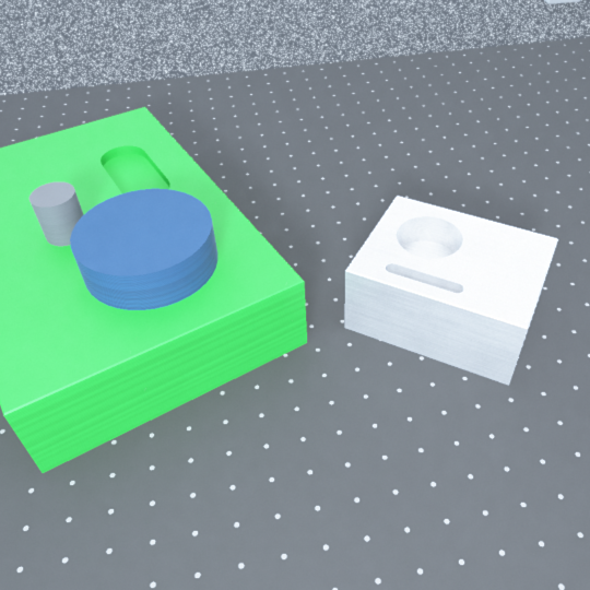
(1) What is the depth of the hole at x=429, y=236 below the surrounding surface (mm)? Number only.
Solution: 14
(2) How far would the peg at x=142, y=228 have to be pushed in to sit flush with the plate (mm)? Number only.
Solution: 17
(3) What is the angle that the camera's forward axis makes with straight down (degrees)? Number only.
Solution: 45
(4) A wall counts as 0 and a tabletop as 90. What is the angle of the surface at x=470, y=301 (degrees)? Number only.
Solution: 90
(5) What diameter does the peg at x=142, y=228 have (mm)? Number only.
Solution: 51
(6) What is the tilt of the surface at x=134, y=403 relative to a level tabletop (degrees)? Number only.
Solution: 90
